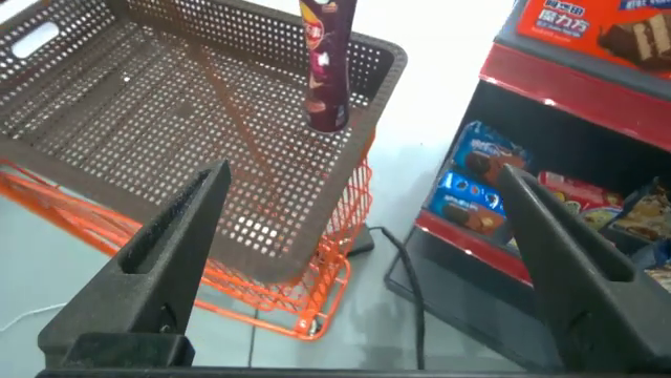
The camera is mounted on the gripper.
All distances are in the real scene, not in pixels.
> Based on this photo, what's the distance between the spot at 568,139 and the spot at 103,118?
80.5 centimetres
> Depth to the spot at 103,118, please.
48.9 centimetres
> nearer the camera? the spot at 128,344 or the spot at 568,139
the spot at 128,344
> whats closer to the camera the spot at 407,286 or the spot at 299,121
the spot at 299,121
